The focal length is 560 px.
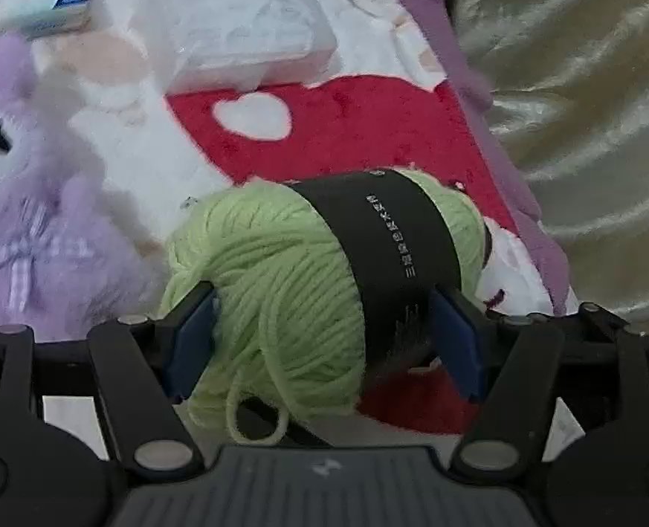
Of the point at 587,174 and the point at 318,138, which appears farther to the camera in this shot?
the point at 587,174

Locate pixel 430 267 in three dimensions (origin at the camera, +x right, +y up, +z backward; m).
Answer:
(0.031, -0.001, -0.162)

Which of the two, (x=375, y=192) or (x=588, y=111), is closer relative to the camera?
(x=375, y=192)

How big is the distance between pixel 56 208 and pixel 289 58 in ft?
0.461

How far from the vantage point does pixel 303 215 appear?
149 millimetres

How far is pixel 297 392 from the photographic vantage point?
0.146m

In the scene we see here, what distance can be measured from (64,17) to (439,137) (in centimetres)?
20.8

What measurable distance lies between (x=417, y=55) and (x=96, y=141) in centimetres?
21.1

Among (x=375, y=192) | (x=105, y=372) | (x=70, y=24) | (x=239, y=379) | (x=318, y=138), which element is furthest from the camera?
(x=318, y=138)

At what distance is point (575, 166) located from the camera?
1.859 feet

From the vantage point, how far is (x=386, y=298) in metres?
0.151

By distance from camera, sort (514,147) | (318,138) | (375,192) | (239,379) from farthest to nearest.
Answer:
(514,147) → (318,138) → (375,192) → (239,379)

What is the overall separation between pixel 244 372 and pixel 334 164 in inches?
5.50

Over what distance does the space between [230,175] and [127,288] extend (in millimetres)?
82

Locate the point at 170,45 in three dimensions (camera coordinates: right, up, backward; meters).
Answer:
(-0.067, 0.092, -0.220)

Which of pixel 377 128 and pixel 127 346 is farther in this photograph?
pixel 377 128

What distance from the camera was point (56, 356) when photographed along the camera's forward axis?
0.292ft

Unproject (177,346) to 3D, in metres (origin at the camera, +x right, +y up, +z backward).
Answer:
(-0.029, -0.017, -0.106)

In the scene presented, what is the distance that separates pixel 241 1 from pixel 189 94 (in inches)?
2.05

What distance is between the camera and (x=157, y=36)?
22.4 cm

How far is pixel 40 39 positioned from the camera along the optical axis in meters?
0.206

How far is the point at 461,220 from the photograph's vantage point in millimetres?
177

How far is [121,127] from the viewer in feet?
0.703
